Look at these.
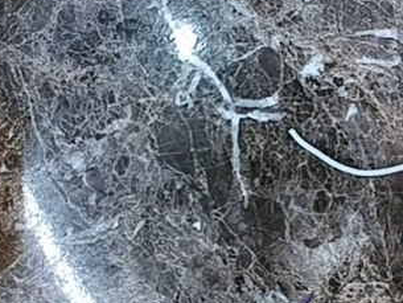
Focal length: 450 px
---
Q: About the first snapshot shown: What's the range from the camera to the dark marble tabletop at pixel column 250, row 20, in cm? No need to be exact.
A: 24
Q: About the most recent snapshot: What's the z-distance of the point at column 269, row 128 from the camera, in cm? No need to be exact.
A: 23
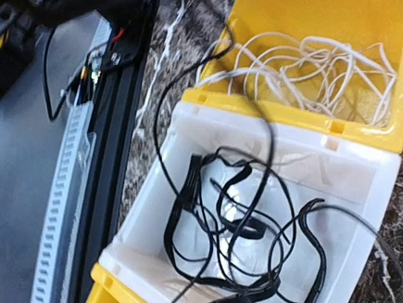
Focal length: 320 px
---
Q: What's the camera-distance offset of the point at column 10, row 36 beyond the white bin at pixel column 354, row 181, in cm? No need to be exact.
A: 40
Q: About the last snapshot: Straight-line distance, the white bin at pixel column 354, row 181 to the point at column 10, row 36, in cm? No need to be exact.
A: 68
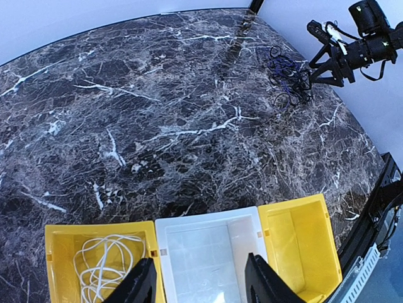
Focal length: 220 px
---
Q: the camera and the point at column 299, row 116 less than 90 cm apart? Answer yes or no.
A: Yes.
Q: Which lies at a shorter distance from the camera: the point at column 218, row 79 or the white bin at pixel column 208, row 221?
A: white bin at pixel column 208, row 221
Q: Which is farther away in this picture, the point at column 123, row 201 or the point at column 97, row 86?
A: point at column 97, row 86
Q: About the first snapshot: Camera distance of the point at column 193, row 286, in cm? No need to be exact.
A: 22
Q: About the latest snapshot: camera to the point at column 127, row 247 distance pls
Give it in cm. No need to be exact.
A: 26
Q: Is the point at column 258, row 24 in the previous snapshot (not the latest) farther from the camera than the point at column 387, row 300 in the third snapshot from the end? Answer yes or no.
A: Yes.
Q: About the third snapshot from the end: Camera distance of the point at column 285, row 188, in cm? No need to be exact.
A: 22
